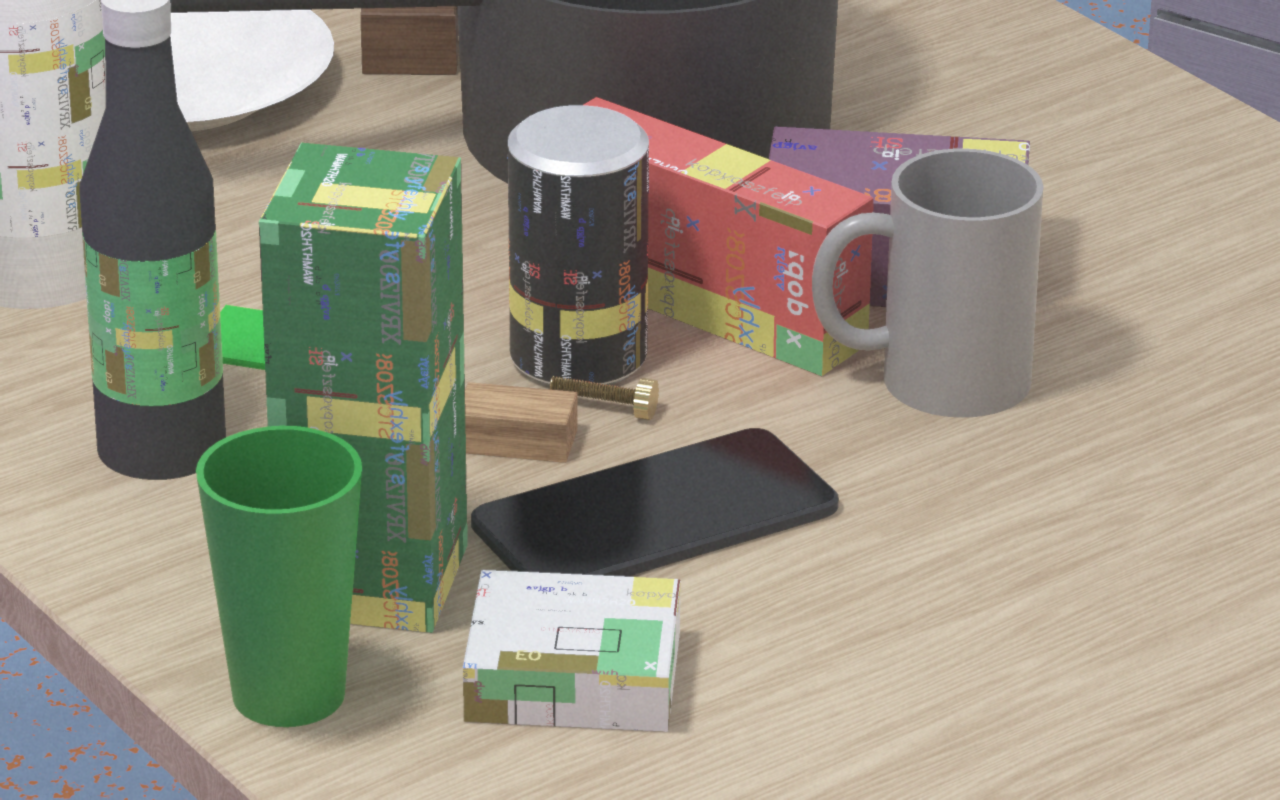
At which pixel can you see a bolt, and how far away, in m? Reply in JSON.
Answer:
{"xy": [611, 393], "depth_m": 2.061}

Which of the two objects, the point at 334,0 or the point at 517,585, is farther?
the point at 334,0

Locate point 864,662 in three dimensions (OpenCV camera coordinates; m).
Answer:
(0.097, 0.113, 1.892)

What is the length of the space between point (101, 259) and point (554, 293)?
222 millimetres

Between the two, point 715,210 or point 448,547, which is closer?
point 448,547

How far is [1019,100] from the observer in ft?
7.694

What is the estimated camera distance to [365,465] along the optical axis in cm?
187.0

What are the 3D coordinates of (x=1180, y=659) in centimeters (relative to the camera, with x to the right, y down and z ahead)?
(23.4, 11.2, 189.6)

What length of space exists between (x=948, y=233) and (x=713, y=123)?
231 mm

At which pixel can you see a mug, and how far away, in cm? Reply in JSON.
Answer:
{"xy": [950, 282], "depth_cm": 202.9}

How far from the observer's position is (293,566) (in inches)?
70.78

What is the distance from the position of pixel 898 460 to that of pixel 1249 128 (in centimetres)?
39.0

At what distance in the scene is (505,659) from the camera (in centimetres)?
184.1

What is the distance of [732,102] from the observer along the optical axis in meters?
2.210

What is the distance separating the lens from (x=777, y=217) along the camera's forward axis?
207.1 centimetres

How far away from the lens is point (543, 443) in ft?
6.645

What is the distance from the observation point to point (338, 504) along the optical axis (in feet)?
5.882

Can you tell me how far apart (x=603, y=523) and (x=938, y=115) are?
45.0cm

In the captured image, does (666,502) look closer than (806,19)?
Yes
